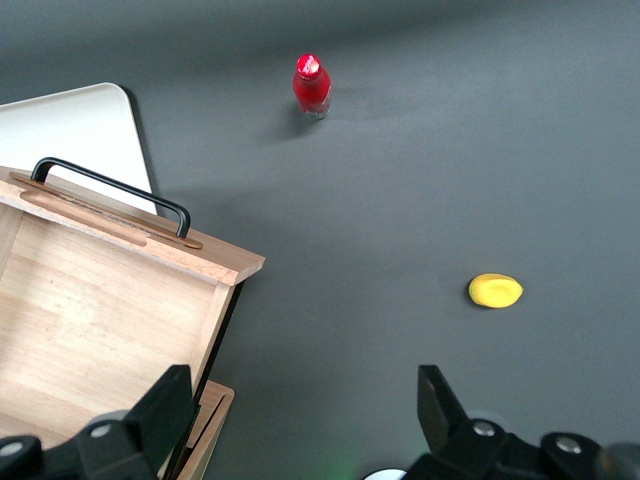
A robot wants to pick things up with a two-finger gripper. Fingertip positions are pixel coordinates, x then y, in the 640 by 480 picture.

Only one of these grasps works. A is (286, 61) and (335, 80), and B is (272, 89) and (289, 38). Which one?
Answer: A

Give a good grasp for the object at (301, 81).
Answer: [[287, 73], [332, 77]]

